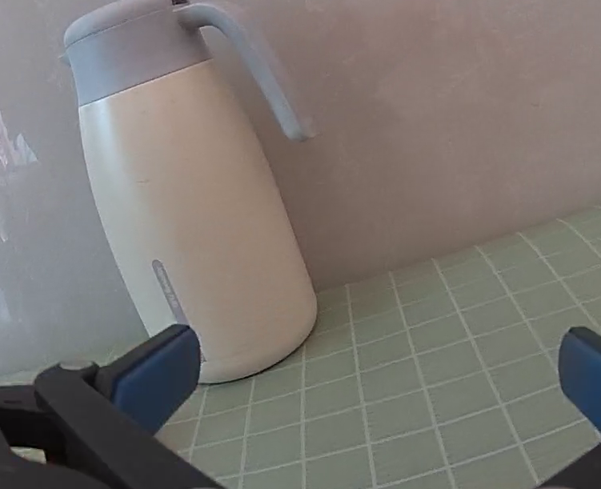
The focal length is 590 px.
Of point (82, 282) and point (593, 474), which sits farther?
point (82, 282)

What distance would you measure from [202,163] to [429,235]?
0.217 metres

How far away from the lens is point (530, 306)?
1.186 feet

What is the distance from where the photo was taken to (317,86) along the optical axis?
18.00 inches

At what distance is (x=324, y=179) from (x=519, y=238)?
0.164 metres

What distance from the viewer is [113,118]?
35.9 cm

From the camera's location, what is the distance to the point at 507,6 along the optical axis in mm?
426

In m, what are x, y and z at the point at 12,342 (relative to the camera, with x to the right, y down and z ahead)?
(-0.298, 0.104, 0.558)

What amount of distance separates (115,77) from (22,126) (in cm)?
19.0

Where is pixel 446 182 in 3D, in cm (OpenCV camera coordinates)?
(12.0, -5.0, 47.7)

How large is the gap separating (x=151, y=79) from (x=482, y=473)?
287 mm

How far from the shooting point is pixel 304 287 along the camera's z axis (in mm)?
421

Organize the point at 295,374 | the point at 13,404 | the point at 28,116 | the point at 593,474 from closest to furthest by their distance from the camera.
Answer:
1. the point at 593,474
2. the point at 13,404
3. the point at 295,374
4. the point at 28,116

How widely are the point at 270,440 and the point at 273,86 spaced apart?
0.209m

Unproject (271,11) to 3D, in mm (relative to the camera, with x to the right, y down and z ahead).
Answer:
(-26, -180, 439)

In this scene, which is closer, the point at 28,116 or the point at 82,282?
the point at 28,116

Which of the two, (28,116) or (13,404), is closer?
(13,404)

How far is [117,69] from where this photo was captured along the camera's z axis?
1.141 ft

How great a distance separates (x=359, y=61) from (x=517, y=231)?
188 millimetres

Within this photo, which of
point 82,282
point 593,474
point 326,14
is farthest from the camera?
point 82,282

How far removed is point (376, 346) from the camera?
0.384 metres

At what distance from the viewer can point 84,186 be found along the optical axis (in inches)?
19.68

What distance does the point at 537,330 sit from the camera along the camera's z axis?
1.109 feet
